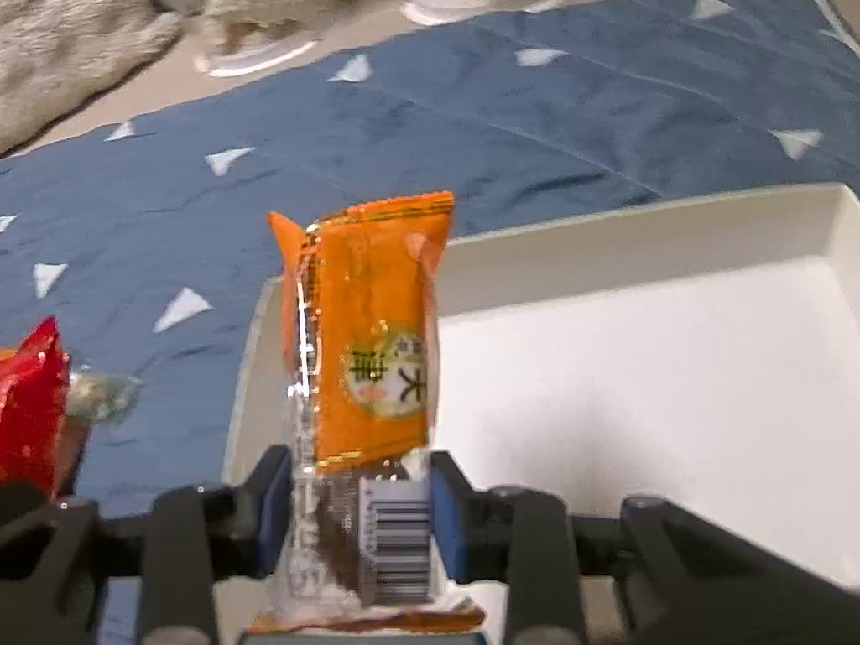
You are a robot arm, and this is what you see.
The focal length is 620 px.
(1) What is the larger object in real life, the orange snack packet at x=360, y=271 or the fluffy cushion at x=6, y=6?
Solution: The fluffy cushion.
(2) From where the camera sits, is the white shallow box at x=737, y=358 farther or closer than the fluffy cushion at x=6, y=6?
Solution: Closer.
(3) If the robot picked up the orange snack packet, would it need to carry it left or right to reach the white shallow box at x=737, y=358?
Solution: Right.
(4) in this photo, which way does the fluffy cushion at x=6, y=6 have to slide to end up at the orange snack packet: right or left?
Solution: Right.
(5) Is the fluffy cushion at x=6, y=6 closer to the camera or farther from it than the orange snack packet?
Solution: Farther.
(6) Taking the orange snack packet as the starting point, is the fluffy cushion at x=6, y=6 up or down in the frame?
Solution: Up.
